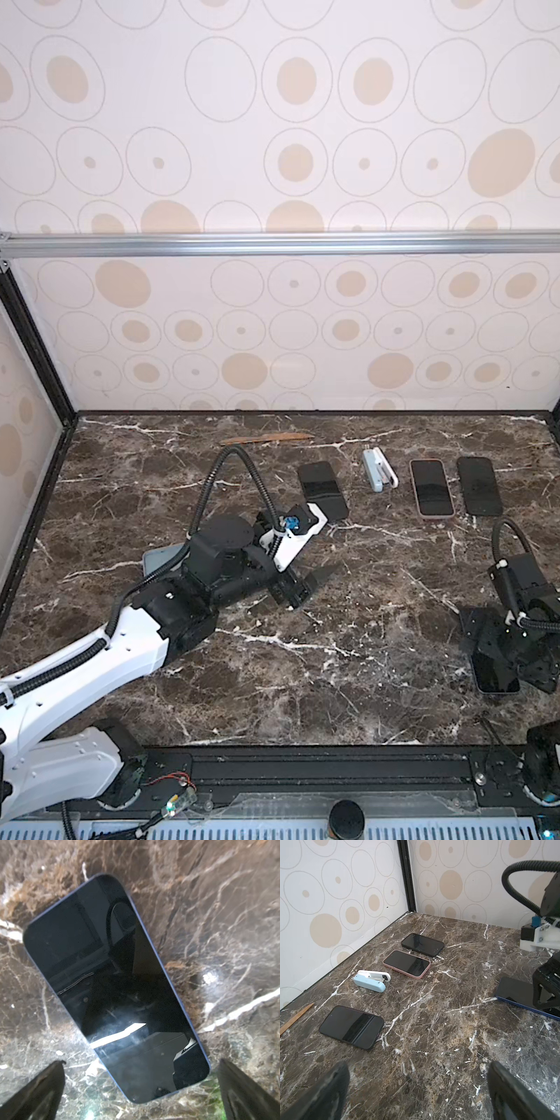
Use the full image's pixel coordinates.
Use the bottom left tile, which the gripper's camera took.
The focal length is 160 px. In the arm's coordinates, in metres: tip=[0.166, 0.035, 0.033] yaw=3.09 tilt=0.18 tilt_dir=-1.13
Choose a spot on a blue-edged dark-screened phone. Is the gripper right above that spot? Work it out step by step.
Blue-edged dark-screened phone: pixel (111, 985)
Going straight down, the gripper lands at: (141, 1043)
Offset right in the picture ≈ -0.020 m
Offset up in the picture ≈ 0.041 m
Picture right, in the arm's axes = (cos(yaw), sin(yaw)) = (cos(3.09), sin(3.09)) = (-0.999, 0.052)
Picture up, in the arm's axes = (-sin(yaw), cos(yaw)) = (-0.052, -0.999)
Move = offset right × picture right + offset up × picture up = -0.020 × (-0.999, 0.052) + 0.041 × (-0.052, -0.999) = (0.018, -0.042) m
Target = tip + move = (0.166, 0.035) + (0.018, -0.042) = (0.184, -0.007) m
Distance to move = √(0.018² + (-0.042)²) = 0.046 m
Lined up (within 0.02 m)? 0.046 ≥ 0.02, so no
